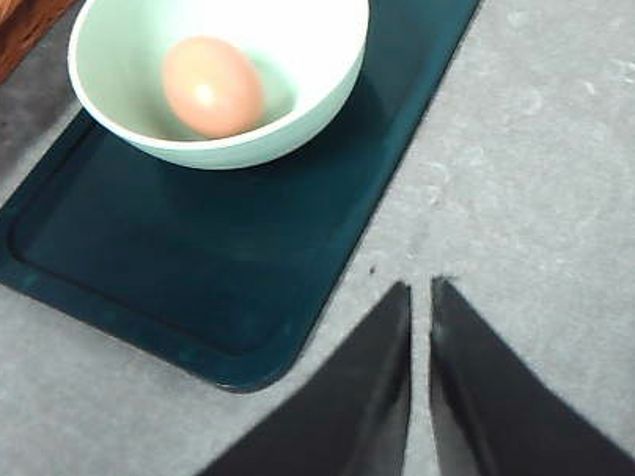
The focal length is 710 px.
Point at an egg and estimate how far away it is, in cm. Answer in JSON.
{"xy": [212, 84], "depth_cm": 32.1}
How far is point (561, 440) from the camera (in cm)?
7.5
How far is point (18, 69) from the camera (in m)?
0.394
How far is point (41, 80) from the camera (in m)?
0.389
